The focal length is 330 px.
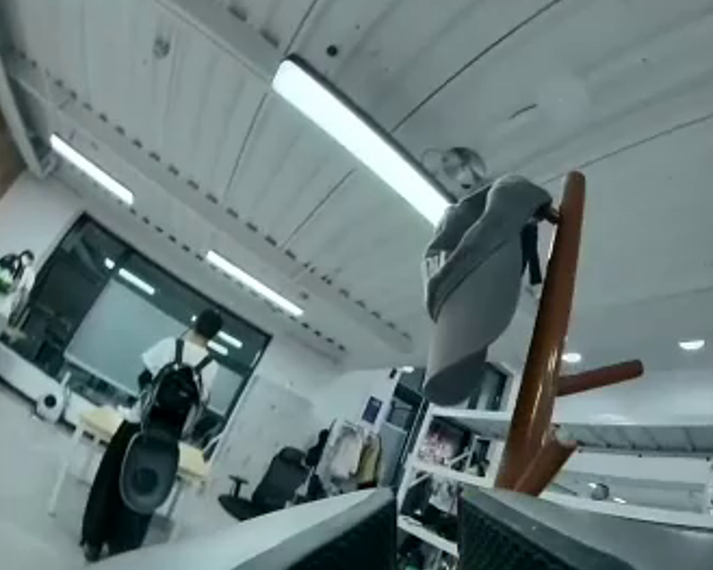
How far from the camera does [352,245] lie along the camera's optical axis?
293.4cm

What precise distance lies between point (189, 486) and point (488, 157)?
4.85 m

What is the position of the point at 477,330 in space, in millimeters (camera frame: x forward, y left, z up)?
(231, -90, -33)

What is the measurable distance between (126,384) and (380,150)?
15.704 ft

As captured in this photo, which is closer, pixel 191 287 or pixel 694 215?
pixel 694 215

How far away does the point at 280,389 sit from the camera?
15.549ft

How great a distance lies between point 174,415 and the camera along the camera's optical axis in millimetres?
1808

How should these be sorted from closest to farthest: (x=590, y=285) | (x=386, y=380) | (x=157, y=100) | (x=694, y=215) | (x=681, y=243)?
(x=694, y=215) → (x=681, y=243) → (x=590, y=285) → (x=157, y=100) → (x=386, y=380)

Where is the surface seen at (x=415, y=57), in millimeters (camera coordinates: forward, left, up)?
(1416, -232, 1088)

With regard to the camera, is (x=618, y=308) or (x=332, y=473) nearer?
(x=618, y=308)

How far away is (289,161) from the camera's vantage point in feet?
7.88

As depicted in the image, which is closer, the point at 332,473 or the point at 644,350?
the point at 644,350

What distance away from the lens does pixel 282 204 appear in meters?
2.88

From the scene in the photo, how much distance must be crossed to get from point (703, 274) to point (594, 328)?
41.10 inches

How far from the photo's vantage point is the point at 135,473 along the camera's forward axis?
1581mm

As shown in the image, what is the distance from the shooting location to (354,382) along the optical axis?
5.69 m

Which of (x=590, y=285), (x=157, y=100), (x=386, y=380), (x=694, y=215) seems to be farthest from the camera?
(x=386, y=380)

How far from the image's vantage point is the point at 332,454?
5.00 m

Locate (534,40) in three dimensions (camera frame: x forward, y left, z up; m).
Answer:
(1.092, -0.670, 1.049)

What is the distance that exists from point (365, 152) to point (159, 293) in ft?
15.04

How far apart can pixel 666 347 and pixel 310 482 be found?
5099mm

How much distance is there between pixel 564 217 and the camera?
0.34 meters

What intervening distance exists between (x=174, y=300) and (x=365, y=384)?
3467mm
